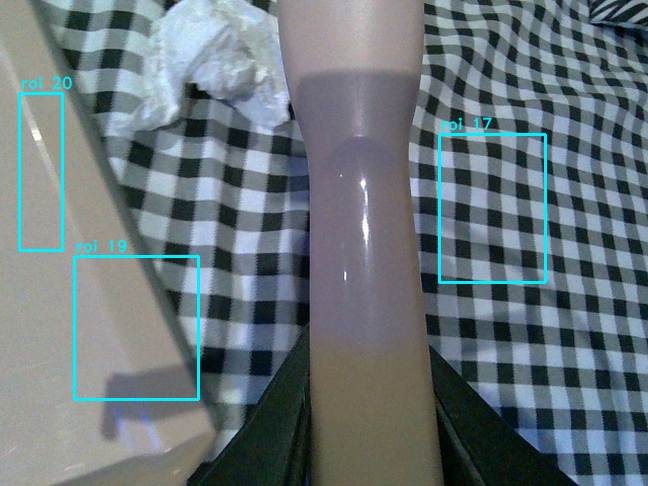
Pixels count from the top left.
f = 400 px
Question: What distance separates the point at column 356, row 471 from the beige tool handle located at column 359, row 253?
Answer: 39mm

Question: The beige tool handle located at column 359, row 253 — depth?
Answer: 81mm

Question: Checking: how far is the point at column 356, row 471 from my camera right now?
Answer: 69mm

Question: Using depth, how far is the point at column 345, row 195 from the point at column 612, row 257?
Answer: 228mm

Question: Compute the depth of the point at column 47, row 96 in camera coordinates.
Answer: 157mm

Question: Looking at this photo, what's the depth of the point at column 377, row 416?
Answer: 71mm

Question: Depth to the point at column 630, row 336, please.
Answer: 227mm

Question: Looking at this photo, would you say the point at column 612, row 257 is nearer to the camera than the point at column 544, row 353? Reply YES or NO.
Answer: NO

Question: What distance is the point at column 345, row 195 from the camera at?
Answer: 86mm

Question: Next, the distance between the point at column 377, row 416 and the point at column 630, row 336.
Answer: 228mm

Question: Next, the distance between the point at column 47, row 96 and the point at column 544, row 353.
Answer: 255mm

